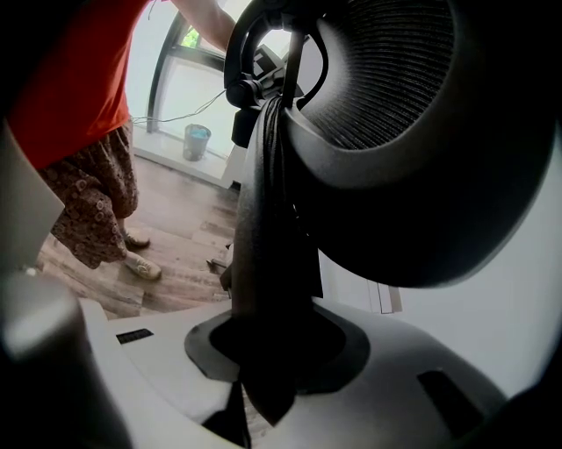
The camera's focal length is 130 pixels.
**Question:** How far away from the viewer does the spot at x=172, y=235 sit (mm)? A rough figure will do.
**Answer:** 770 mm

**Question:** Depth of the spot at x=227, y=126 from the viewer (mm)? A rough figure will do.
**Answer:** 1064 mm

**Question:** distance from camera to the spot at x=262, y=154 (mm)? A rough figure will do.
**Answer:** 97 mm

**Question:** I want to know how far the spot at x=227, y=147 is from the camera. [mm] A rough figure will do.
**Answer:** 1227 mm

